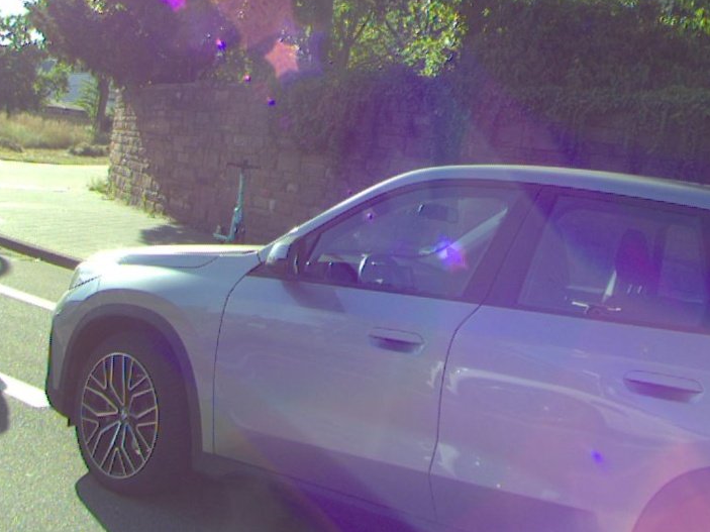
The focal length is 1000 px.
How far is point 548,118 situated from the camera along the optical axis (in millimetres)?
11173

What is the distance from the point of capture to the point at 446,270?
529cm

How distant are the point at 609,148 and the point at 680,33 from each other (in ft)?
11.6

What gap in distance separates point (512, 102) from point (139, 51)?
412 inches

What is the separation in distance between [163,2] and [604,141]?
1023cm

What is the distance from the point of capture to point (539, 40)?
11597 mm

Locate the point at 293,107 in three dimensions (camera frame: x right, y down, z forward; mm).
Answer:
(-884, -2190, 14063)

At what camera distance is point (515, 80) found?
11601 mm

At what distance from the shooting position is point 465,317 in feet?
11.6

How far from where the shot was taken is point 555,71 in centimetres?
1152

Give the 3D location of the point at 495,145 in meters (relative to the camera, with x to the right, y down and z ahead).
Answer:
(1.64, -1.37, 11.65)

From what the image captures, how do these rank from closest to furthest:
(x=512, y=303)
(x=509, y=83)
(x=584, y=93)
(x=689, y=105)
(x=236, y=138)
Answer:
1. (x=512, y=303)
2. (x=689, y=105)
3. (x=584, y=93)
4. (x=509, y=83)
5. (x=236, y=138)

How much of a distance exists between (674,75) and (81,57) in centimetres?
1334

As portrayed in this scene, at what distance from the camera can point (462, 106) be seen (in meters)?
11.9

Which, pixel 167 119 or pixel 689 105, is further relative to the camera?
pixel 167 119

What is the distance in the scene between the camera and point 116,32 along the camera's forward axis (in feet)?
67.7

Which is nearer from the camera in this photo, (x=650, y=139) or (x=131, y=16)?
(x=650, y=139)

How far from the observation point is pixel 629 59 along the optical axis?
11.4 meters

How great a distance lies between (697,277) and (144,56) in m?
17.4

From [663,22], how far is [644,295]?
7.89 m

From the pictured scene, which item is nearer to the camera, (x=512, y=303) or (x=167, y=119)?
(x=512, y=303)

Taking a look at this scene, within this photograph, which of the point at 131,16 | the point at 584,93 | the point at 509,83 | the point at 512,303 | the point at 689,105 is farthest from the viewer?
the point at 131,16

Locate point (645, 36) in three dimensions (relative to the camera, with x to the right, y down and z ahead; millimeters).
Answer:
(3236, -2466, 11041)
